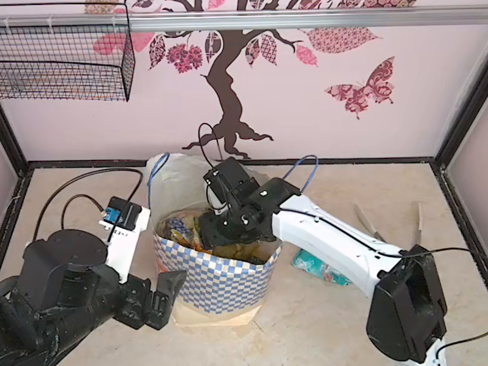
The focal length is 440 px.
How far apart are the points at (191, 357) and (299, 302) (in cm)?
26.1
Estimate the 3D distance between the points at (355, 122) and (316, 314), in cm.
54.5
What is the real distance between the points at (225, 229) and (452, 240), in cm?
62.4
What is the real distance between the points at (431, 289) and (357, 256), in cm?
9.9
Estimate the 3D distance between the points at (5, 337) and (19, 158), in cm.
94.3
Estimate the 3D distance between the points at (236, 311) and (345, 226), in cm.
34.9
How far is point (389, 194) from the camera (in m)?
1.16
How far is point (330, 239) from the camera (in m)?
0.60
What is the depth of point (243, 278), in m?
0.77
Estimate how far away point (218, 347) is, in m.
0.91
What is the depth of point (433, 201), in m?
1.16
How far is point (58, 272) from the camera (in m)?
0.39
